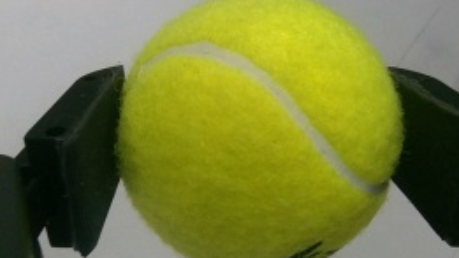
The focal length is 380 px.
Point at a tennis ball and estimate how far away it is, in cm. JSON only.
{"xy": [261, 130], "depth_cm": 7.6}
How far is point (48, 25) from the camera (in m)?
0.31
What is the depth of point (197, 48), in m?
0.08
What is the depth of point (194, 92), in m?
0.08
